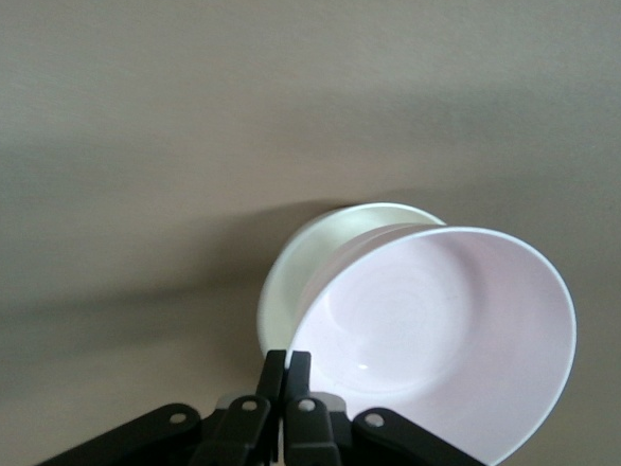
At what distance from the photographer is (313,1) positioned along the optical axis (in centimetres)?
20.7

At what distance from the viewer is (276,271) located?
227 millimetres

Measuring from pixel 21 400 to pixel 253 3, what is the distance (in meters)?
0.251

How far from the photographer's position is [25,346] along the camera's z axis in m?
0.225

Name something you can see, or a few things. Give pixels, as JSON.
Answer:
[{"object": "white bowl", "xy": [311, 265]}]

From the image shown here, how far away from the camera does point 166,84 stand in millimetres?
205

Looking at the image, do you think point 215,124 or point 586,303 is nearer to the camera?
point 215,124

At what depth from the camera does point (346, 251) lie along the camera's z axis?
173 millimetres

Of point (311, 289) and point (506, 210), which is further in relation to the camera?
point (506, 210)

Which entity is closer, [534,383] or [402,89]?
[534,383]

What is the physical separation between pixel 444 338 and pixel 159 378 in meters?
0.166

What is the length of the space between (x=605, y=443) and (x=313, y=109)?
1.164 feet

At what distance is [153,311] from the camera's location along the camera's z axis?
23.3 centimetres

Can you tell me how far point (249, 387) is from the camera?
25.5 centimetres

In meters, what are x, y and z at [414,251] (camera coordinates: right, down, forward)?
(0.051, 0.009, 0.200)

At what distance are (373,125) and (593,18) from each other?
0.479 feet

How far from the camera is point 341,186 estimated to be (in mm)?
234

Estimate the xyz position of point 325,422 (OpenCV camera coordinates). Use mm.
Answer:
(4, 51, 110)
